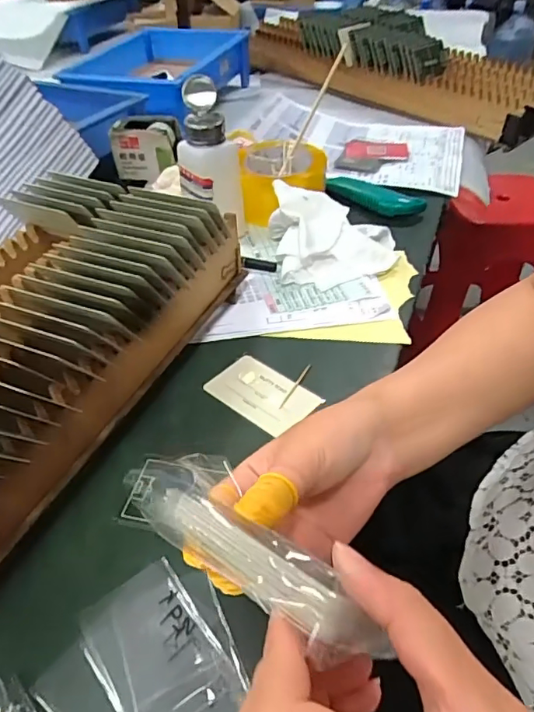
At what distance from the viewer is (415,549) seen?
1.387 ft

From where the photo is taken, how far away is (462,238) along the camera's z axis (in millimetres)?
1211

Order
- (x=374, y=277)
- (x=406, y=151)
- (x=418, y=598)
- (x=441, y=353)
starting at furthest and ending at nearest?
(x=406, y=151) → (x=374, y=277) → (x=441, y=353) → (x=418, y=598)

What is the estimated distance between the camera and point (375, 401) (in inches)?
11.90

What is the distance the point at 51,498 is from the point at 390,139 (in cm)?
68.3

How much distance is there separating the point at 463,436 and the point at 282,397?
14.0 cm

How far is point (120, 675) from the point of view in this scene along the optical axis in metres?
0.265

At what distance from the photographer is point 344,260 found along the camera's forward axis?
0.534m

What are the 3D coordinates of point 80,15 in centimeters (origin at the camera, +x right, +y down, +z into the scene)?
(-38.8, -70.1, 112.0)

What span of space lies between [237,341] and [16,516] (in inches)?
9.11

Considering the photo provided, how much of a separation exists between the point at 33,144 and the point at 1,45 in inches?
26.80

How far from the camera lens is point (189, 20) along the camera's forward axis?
1122 mm

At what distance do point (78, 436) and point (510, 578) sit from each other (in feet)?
1.055

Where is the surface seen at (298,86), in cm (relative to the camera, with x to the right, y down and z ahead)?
(5.3, -46.3, 92.9)

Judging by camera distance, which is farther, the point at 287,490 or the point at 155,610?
the point at 155,610

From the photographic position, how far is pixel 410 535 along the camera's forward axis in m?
0.427

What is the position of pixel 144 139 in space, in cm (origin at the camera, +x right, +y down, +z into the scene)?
(-14.5, -25.5, 63.1)

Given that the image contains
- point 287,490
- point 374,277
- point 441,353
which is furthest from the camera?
point 374,277

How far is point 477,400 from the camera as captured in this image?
330 millimetres

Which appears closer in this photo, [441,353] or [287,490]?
[287,490]

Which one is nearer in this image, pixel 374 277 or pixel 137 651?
pixel 137 651

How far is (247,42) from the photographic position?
906mm

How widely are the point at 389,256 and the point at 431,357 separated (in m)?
0.212
